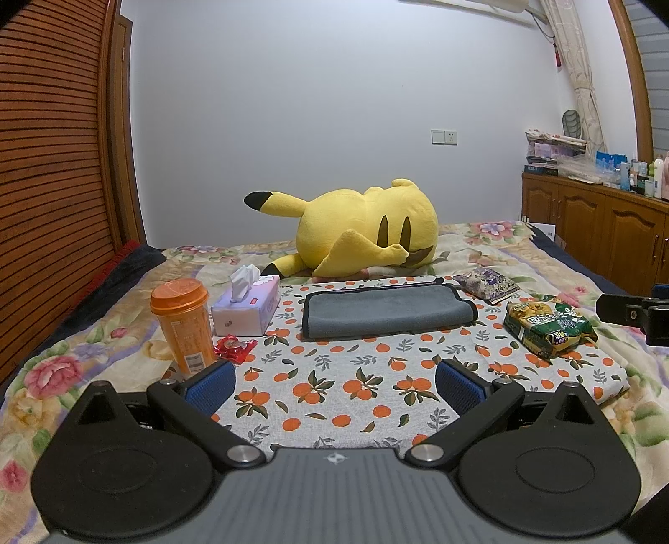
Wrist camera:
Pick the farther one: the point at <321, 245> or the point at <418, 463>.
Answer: the point at <321, 245>
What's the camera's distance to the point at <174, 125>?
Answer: 153.9 centimeters
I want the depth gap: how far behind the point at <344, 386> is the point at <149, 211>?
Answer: 134.3 centimeters
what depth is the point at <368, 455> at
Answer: 6.0 centimeters
